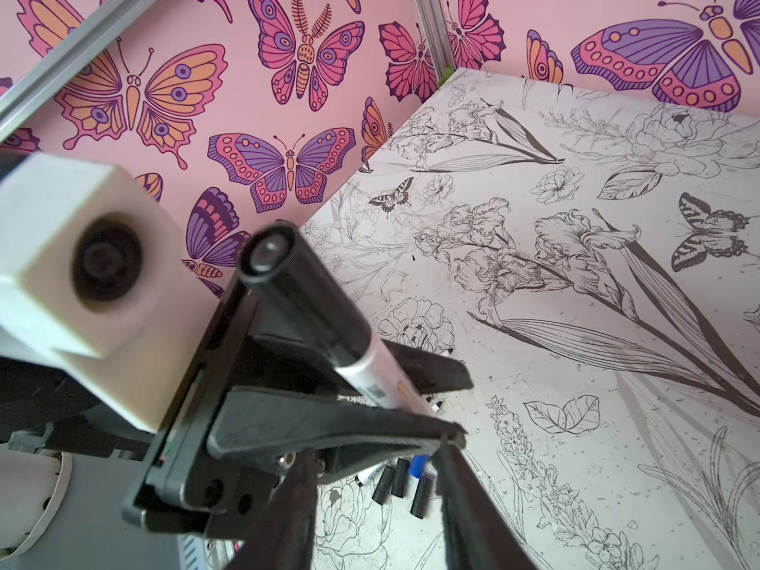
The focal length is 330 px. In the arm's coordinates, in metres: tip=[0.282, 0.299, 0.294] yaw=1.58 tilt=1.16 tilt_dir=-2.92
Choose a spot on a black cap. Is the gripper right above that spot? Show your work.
Black cap: at (382, 489)
Spot straight below the gripper: (506, 517)
Gap right in the image ≈ -0.120 m
Gap up in the image ≈ 0.026 m
Image right, in the arm's axes = (cos(yaw), sin(yaw)) = (cos(1.58), sin(1.58)) = (-0.009, 1.000)
Image up, in the arm's axes = (-sin(yaw), cos(yaw)) = (-1.000, -0.009)
Move = gap right × image right + gap up × image up = -0.120 × (-0.009, 1.000) + 0.026 × (-1.000, -0.009) = (-0.025, -0.120) m
Goal = tip + move = (0.282, 0.299) + (-0.025, -0.120) = (0.257, 0.179) m
Distance to move = √((-0.025)² + (-0.120)²) = 0.123 m
Lined up (within 0.02 m)? 0.123 ≥ 0.02, so no
